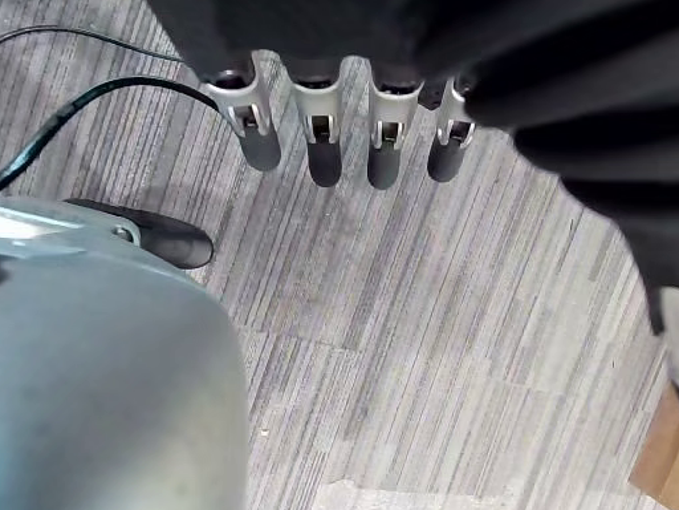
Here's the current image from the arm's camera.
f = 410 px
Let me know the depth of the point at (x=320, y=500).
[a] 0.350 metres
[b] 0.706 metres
[b]

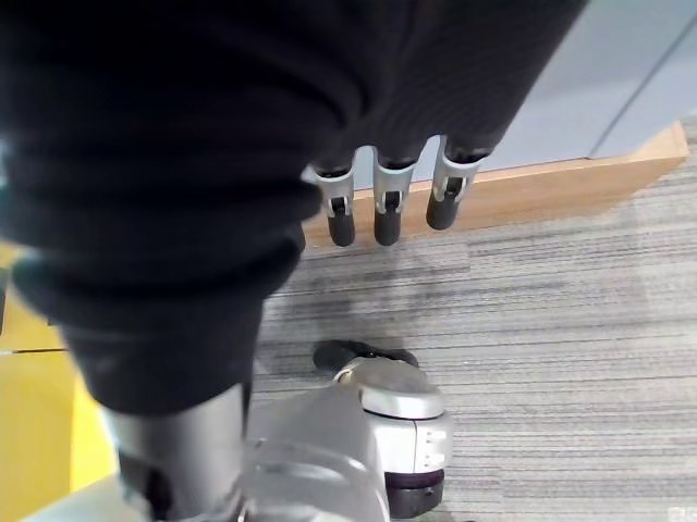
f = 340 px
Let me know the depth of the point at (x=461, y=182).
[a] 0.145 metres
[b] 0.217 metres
[a]

